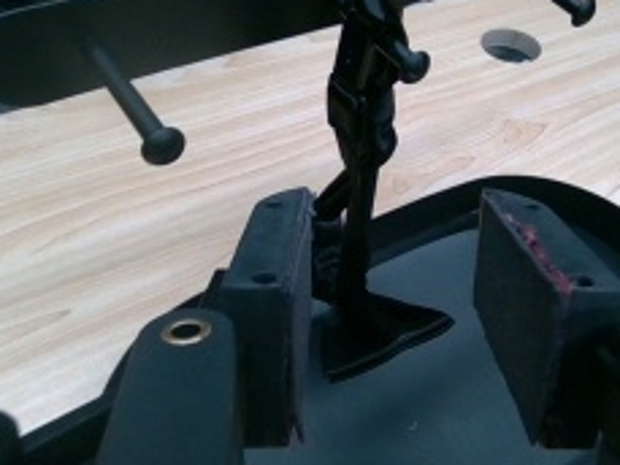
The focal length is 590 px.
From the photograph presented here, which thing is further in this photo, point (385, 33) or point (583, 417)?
point (385, 33)

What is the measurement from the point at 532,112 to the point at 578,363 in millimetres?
378

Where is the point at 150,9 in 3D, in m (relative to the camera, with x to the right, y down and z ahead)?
(-0.037, -0.053, 0.138)

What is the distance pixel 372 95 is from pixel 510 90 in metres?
0.309

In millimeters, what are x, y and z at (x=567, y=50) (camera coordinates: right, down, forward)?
(212, -150, 466)

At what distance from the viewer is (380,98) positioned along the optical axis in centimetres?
16.6

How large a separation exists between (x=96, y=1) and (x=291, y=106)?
0.954 ft

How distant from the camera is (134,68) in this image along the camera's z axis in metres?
0.147

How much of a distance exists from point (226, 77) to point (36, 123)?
133mm

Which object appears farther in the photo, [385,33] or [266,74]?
[266,74]

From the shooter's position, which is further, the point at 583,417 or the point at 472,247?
the point at 472,247

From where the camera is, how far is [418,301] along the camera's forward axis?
31.2 cm

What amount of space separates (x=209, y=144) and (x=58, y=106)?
114mm

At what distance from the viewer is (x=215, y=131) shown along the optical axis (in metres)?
0.398

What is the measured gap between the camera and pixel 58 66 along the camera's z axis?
0.446ft

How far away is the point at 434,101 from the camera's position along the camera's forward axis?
16.57 inches

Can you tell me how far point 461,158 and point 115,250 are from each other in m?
0.224

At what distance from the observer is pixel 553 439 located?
7.9cm

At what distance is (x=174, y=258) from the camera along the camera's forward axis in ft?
1.089

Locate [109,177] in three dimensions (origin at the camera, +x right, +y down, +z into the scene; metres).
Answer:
(-0.124, -0.035, 0.370)

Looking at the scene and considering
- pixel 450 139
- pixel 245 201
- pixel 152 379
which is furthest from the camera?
pixel 450 139

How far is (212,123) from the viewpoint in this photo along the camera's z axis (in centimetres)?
40.3

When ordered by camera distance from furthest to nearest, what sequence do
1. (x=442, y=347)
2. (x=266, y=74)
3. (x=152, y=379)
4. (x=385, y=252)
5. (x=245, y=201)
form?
(x=266, y=74)
(x=245, y=201)
(x=385, y=252)
(x=442, y=347)
(x=152, y=379)
